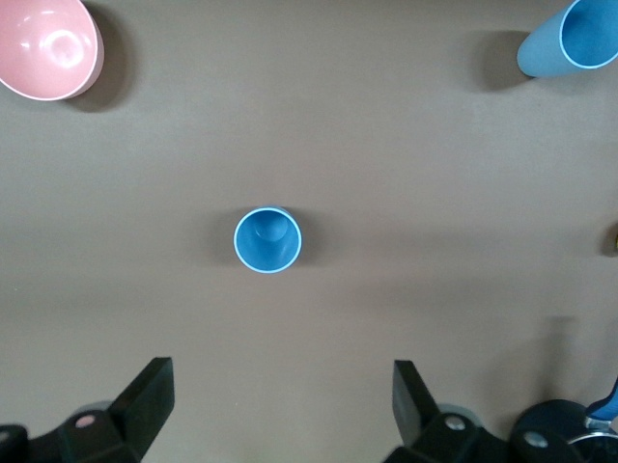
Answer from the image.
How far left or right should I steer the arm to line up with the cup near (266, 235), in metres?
Left 0.049 metres.
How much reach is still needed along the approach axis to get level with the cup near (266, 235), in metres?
0.379 metres.
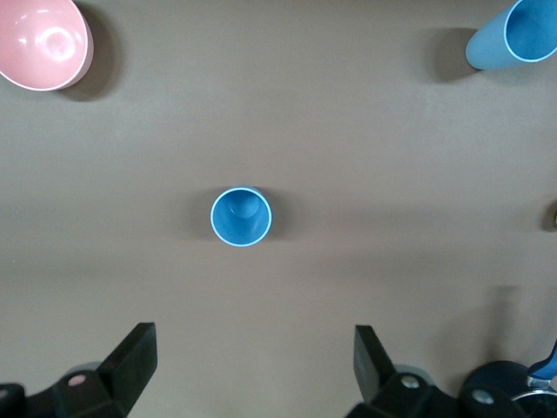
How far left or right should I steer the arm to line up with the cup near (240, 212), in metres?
Left 0.049 metres.
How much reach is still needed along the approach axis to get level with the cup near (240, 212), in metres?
0.378 metres.
